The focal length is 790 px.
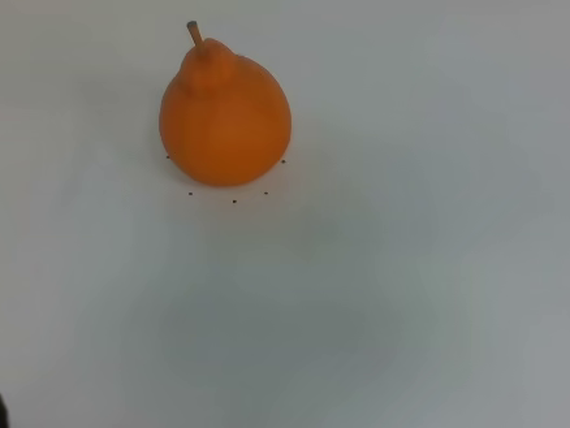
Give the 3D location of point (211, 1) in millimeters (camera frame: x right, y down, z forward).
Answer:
(-59, -170, 645)

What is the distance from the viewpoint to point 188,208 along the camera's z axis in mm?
494

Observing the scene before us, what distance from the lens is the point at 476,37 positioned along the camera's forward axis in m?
0.62

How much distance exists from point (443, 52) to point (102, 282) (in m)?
0.31

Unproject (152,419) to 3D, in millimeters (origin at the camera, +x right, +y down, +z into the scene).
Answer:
(-67, 104, 397)

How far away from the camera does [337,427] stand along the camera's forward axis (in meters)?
0.40

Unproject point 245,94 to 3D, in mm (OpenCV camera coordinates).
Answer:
(-23, -70, 465)

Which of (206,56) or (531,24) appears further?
(531,24)

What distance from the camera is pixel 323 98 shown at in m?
0.57

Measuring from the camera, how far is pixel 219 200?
499 mm

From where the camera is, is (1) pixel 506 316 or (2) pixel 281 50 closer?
(1) pixel 506 316

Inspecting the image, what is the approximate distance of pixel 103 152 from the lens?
52.6 centimetres

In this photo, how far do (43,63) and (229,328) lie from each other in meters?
0.27

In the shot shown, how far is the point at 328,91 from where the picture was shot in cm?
57.2

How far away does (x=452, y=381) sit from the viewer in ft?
1.36

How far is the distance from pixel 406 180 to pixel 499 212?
0.06 meters

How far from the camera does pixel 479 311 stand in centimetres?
44.4

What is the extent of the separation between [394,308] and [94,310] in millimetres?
168

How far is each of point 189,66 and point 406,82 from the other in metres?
0.18

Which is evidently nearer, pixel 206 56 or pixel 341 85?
pixel 206 56

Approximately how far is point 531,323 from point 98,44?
0.37 m
